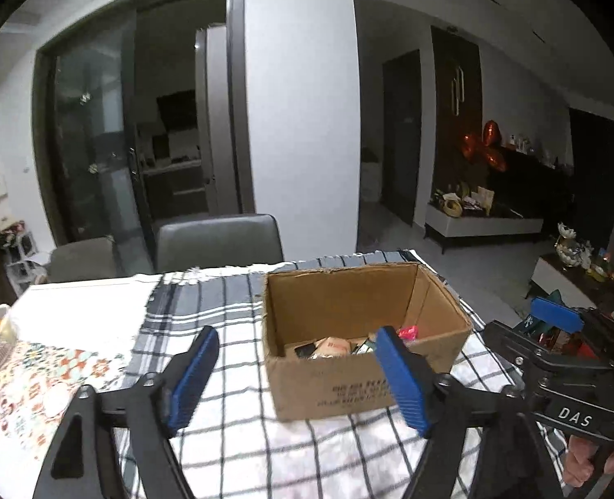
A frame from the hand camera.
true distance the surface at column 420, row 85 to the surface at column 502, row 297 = 2.22 metres
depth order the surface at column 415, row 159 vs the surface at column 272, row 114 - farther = the surface at column 415, row 159
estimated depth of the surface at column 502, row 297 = 1.54 metres
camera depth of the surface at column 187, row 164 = 2.90 metres
